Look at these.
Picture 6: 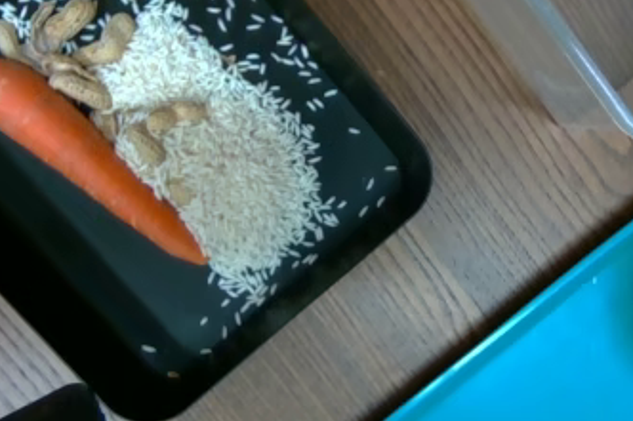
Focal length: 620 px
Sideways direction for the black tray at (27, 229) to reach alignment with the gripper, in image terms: right.
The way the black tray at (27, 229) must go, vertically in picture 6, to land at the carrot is up.
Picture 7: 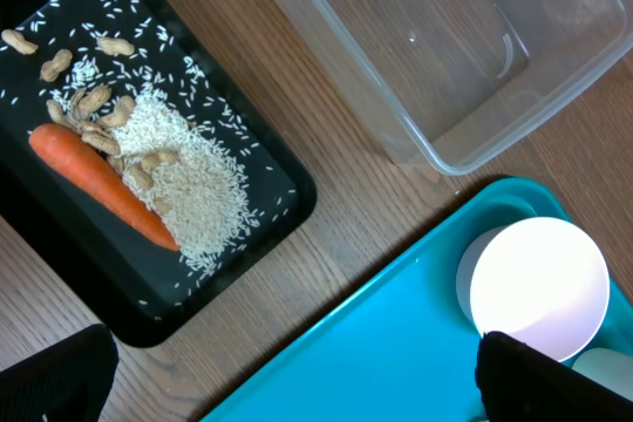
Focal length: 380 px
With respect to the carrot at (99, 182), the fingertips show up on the right side of the frame.
